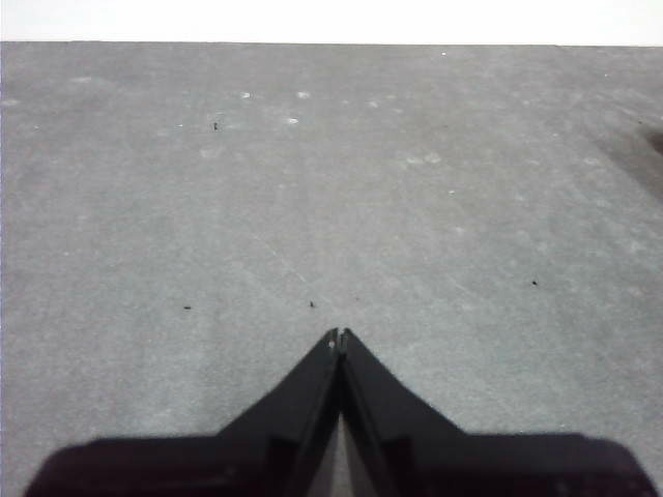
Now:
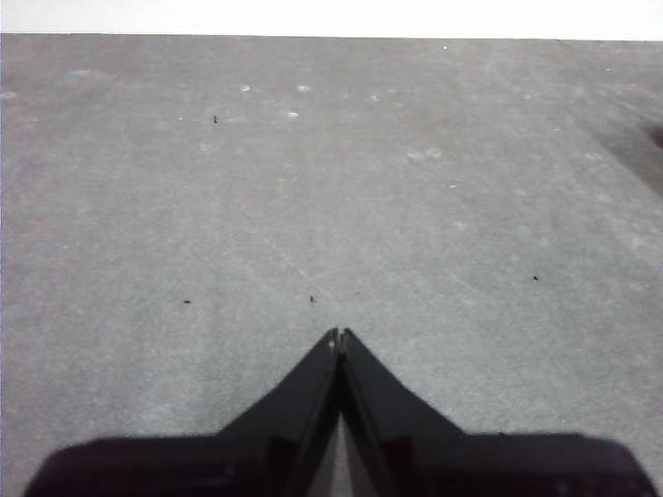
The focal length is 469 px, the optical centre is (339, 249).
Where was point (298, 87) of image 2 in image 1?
[298, 94]
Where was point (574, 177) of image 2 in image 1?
[572, 182]
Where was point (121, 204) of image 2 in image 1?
[122, 211]
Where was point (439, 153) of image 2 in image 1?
[438, 159]
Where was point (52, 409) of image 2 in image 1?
[53, 415]
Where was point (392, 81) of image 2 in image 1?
[391, 87]
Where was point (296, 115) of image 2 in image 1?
[296, 121]
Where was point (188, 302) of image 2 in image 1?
[188, 308]
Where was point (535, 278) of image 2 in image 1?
[534, 282]
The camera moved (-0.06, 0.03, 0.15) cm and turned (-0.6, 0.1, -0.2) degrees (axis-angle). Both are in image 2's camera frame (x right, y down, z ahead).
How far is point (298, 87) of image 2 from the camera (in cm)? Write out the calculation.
Match in image 1: (298, 94)
Lens distortion: small
With the camera's turn undone = (298, 94) rotated by (0.6, -0.1, 0.2) degrees = (298, 88)
Parallax in y = 88 - 87 = 1 px, too small to triangulate
Depth: about 54.3 cm
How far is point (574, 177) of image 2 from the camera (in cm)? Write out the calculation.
Match in image 1: (572, 182)
Lens distortion: small
With the camera's turn undone = (572, 182) rotated by (0.6, -0.1, 0.2) degrees = (572, 178)
Parallax in x = 572 - 574 = -2 px, too small to triangulate
Depth: about 41.6 cm
